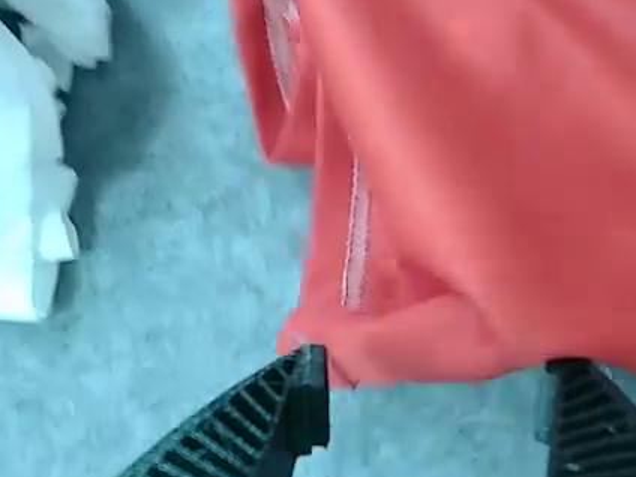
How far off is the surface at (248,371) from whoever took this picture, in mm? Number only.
211
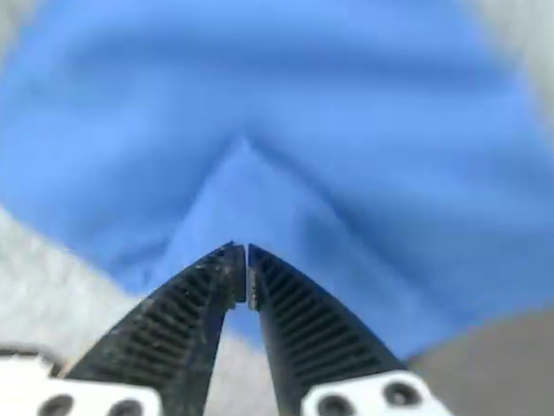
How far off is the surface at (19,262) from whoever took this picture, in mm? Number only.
200
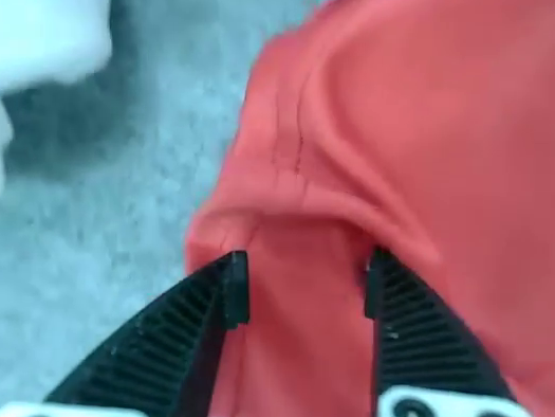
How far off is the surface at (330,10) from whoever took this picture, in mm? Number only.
120
